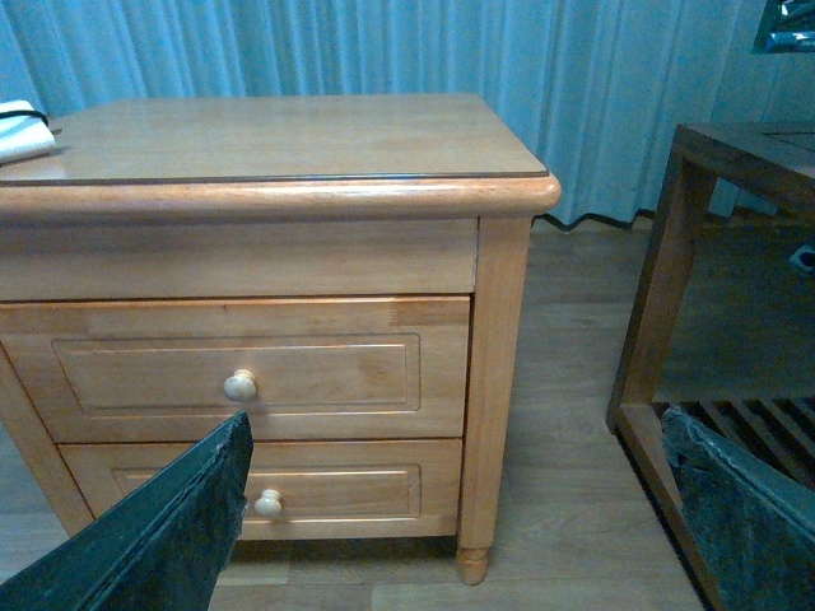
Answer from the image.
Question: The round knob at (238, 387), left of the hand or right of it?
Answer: left

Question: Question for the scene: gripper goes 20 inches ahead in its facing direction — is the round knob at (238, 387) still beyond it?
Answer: no

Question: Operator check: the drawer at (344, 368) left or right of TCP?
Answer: left

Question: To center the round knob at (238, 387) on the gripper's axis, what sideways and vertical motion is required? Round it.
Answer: 0.14 metres left and 0.19 metres down

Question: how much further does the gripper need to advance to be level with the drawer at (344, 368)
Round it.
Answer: 0.26 metres

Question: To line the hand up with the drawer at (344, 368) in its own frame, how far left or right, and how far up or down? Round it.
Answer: 0.06 metres left and 0.18 metres down

